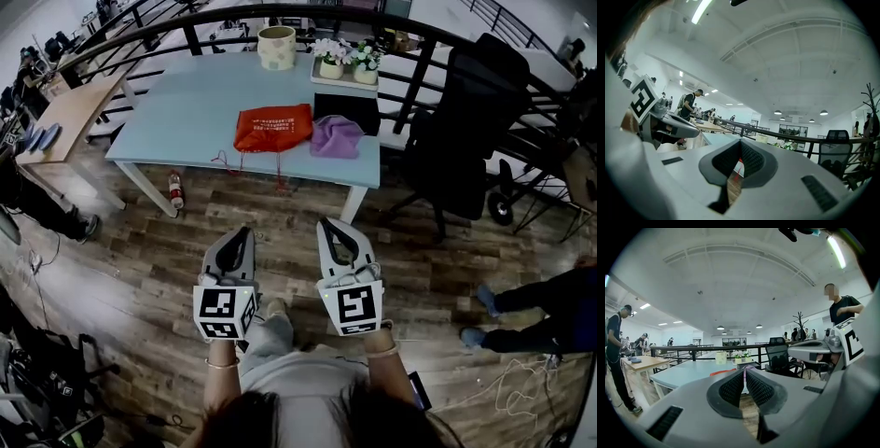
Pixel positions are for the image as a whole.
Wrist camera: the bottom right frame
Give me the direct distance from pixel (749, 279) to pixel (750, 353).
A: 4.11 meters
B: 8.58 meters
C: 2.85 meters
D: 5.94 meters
C
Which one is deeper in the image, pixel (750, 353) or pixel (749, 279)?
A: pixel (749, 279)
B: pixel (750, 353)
A
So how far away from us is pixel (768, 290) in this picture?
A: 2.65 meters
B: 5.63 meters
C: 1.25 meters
A
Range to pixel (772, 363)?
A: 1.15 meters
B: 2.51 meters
A
